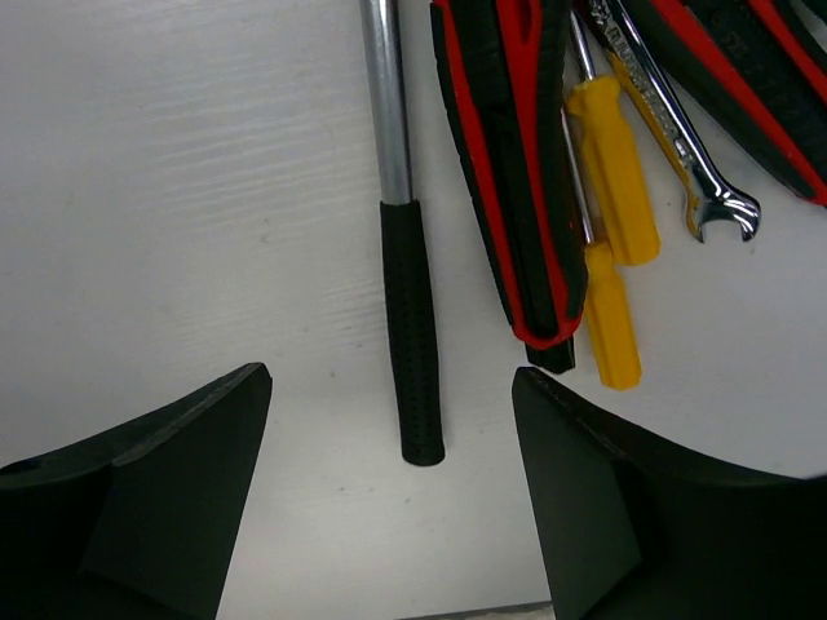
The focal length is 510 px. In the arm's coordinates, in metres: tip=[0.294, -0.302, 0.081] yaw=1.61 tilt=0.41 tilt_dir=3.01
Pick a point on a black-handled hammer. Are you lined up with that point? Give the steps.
Black-handled hammer: pixel (411, 336)
Going straight down, the gripper lands at: (384, 301)
Error right in the picture ~ 0.009 m
Error up in the picture ~ -0.014 m
Picture right, in the arm's axes = (cos(yaw), sin(yaw)) = (cos(1.61), sin(1.61)) = (-0.039, 0.999)
Picture up, in the arm's axes = (-sin(yaw), cos(yaw)) = (-0.999, -0.039)
Move = error right * picture right + error up * picture up = 0.009 * (-0.039, 0.999) + (-0.014) * (-0.999, -0.039) = (0.014, 0.010) m
New position = tip + move = (0.294, -0.302) + (0.014, 0.010) = (0.308, -0.292) m
Length of the move = sqrt(0.014**2 + 0.010**2) = 0.017 m
Lined up (within 0.02 m)? 0.017 < 0.02, so yes
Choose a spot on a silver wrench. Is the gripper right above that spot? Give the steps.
Silver wrench: pixel (685, 142)
Going straight down, the gripper lands at: (384, 301)
Error right in the picture ~ 0.101 m
Error up in the picture ~ 0.059 m
Picture right, in the arm's axes = (cos(yaw), sin(yaw)) = (cos(1.61), sin(1.61)) = (-0.039, 0.999)
Picture up, in the arm's axes = (-sin(yaw), cos(yaw)) = (-0.999, -0.039)
Move = error right * picture right + error up * picture up = 0.101 * (-0.039, 0.999) + 0.059 * (-0.999, -0.039) = (-0.063, 0.099) m
New position = tip + move = (0.294, -0.302) + (-0.063, 0.099) = (0.231, -0.203) m
Length of the move = sqrt((-0.063)**2 + 0.099**2) = 0.117 m
Lined up (within 0.02 m)? 0.117 >= 0.02, so no
